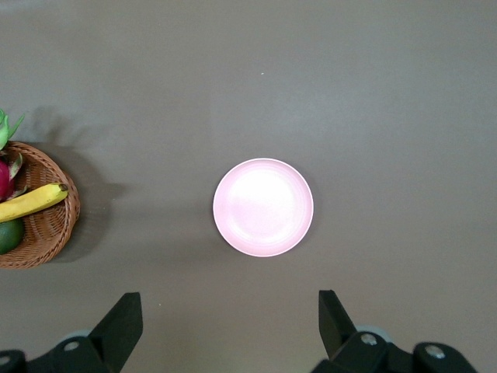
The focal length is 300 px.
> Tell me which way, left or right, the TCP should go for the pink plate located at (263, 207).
My answer: right.
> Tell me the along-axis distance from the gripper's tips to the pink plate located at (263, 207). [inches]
17.5 inches from the fingertips.
